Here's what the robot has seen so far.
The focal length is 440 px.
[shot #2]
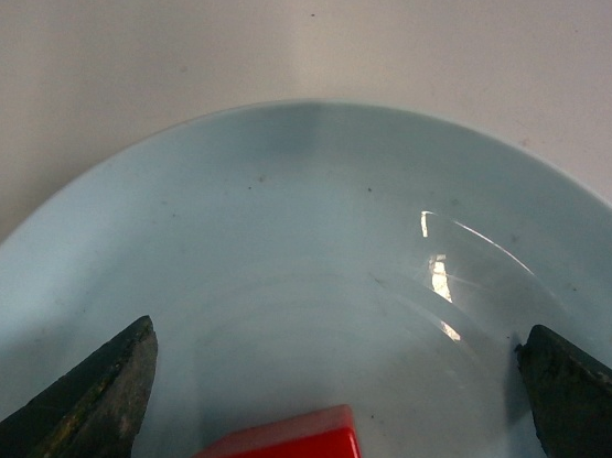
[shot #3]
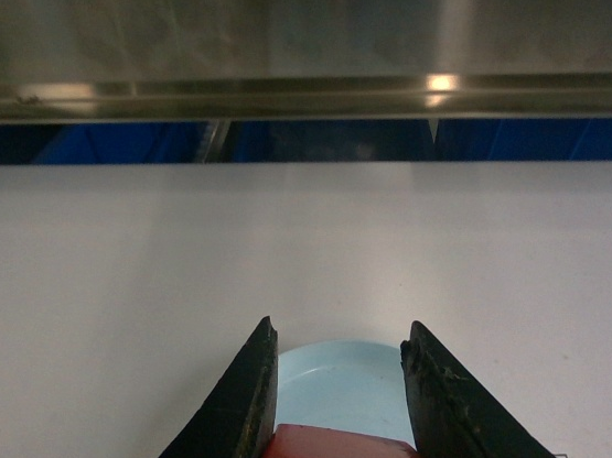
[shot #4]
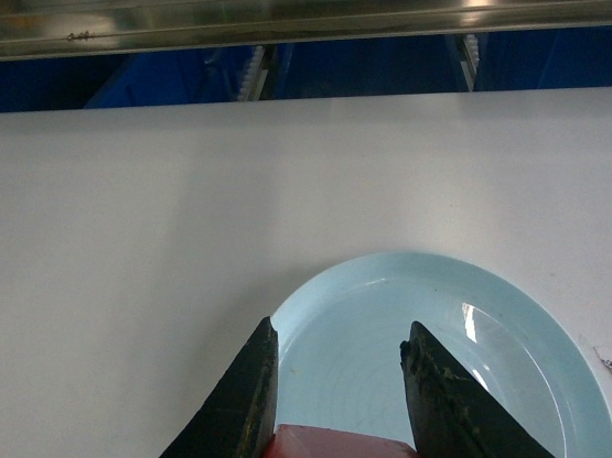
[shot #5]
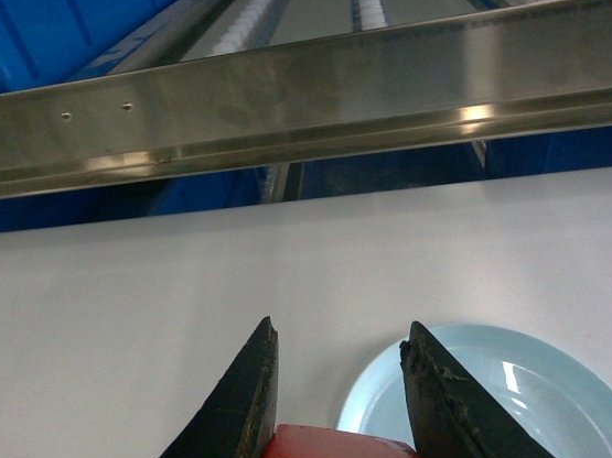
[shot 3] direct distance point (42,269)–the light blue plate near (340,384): 25 cm
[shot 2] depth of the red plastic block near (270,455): 8 cm
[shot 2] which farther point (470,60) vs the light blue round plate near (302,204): Point (470,60)
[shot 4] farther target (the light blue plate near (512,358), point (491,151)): Point (491,151)
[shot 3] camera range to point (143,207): 38 cm
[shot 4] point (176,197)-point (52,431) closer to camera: Point (52,431)
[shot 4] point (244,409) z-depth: 7 cm
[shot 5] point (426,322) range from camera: 35 cm
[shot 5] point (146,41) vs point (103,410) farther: Point (146,41)
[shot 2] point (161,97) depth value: 15 cm
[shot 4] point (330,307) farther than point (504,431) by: 21 cm
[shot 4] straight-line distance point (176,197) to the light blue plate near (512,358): 26 cm
